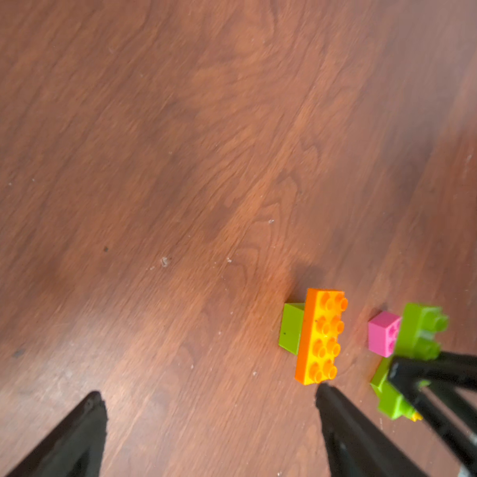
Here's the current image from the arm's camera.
Question: Going by the picture, should the pink brick near column 386, row 323 be shifted left or right to make it more off-centre?
Answer: right

Question: If a tag for the gripper must sit beside it facing away from the orange lego block near column 325, row 307, should it go on the gripper's right or left side?
Answer: left

Question: Where would you grab the orange lego block near column 325, row 307, its left or right side, to pull it out toward the nearest side edge of the image?
Answer: right

Question: To grab the pink brick near column 386, row 323, should the operator jog the gripper to the left or right, as seen in the camera image?
Answer: right

